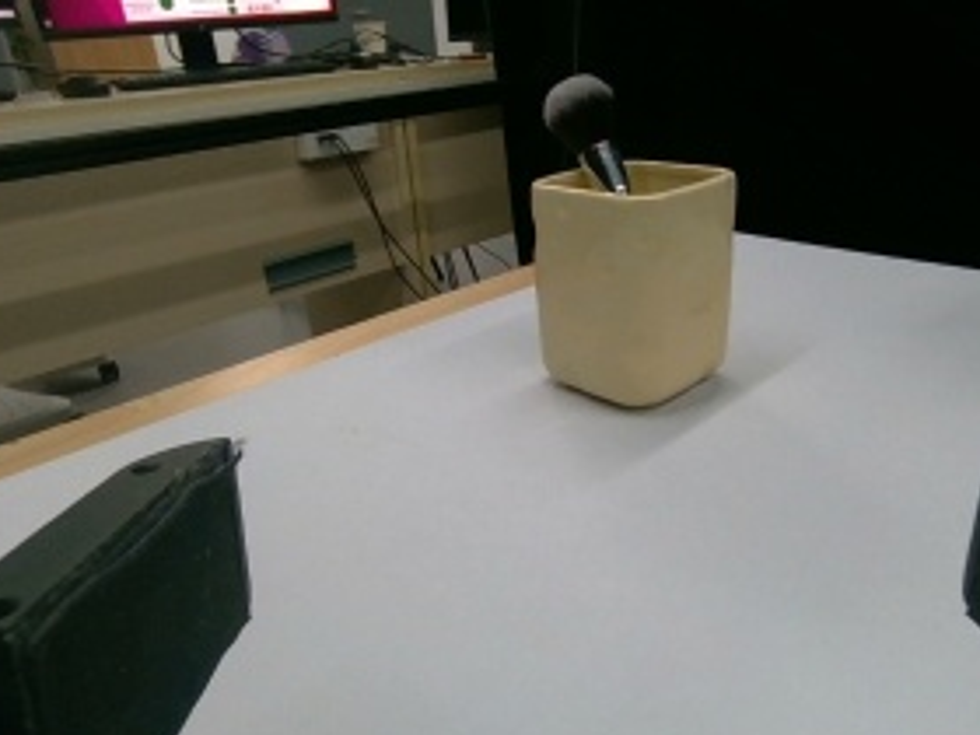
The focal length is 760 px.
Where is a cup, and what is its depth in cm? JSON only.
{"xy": [638, 285], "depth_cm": 35.6}
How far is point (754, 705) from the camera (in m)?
0.222
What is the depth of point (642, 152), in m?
1.358
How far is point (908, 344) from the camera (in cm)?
44.7
